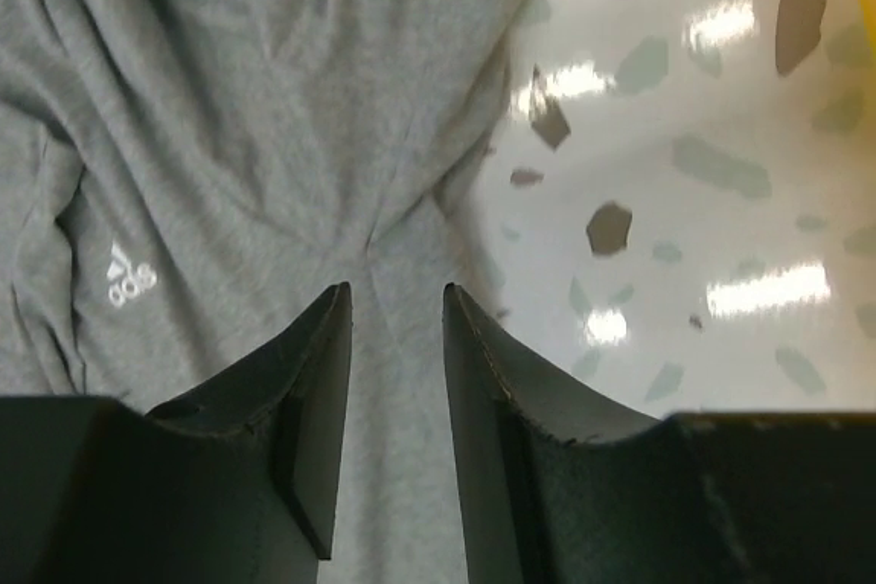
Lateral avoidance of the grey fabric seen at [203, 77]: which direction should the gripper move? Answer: Right
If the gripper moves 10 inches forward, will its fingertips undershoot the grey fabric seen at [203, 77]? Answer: No
